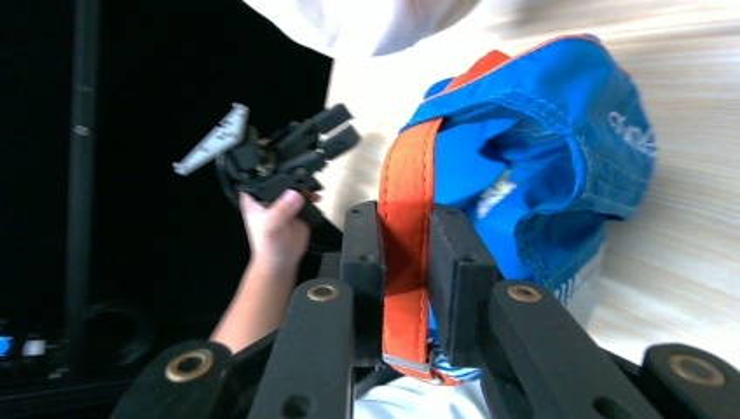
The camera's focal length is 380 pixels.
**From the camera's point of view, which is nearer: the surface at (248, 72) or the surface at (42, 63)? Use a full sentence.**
From the camera's viewpoint, the closer of the surface at (248, 72) and the surface at (42, 63) is the surface at (42, 63).

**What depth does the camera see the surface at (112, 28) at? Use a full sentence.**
From the viewpoint of this photo, the surface at (112, 28) is 987 mm away.

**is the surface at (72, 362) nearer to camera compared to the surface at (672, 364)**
nope

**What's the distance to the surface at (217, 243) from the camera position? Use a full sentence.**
Along the camera's viewing axis, the surface at (217, 243) is 1256 mm out.

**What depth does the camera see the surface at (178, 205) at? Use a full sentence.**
The surface at (178, 205) sits 1173 mm from the camera.

